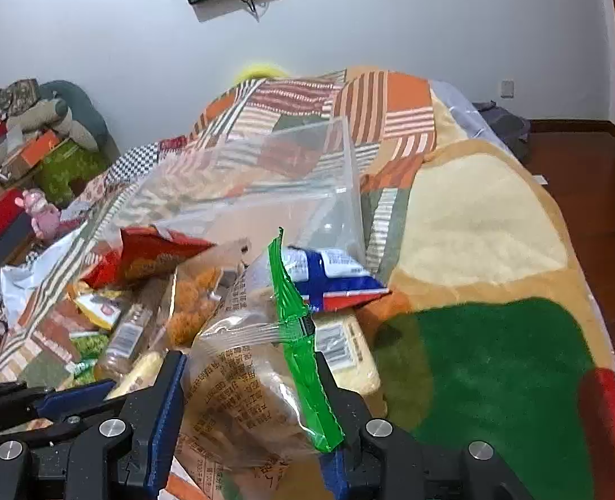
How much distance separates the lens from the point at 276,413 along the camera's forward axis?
0.278ft

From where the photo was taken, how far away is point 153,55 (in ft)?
4.63

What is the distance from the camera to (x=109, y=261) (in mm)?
259

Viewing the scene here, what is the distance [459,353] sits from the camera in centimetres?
20.2

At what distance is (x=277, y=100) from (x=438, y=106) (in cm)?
35.5

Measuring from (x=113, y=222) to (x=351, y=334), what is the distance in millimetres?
413

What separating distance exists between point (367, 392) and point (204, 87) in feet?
5.62

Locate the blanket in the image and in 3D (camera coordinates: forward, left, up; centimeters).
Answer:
(495, 355), at (19.3, -12.3, -6.3)

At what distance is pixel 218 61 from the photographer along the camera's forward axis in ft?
4.79

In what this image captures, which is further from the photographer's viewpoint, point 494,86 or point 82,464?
point 494,86

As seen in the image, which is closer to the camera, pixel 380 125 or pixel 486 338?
pixel 486 338

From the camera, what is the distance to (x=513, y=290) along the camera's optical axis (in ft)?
0.77

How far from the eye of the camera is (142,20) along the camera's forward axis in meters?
1.28

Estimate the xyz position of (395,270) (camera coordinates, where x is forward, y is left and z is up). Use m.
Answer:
(0.284, -0.073, -0.016)

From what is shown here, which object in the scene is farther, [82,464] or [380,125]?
[380,125]

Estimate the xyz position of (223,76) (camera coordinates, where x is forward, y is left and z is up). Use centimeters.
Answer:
(151.1, 37.0, 84.8)

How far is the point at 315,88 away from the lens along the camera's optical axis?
794mm

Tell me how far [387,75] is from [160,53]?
1.25 meters

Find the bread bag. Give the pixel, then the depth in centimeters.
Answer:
(252,389), 8.8 centimeters
